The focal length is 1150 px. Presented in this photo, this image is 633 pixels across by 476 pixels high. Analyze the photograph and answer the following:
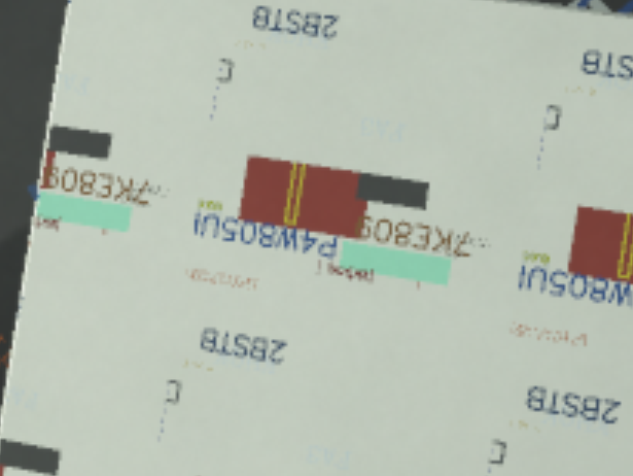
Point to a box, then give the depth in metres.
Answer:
(514, 397), 0.175 metres

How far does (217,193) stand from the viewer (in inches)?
7.18

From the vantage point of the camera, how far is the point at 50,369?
186mm

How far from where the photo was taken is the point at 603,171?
6.84 inches

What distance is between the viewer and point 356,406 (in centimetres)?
17.8

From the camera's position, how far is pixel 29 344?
0.612 ft
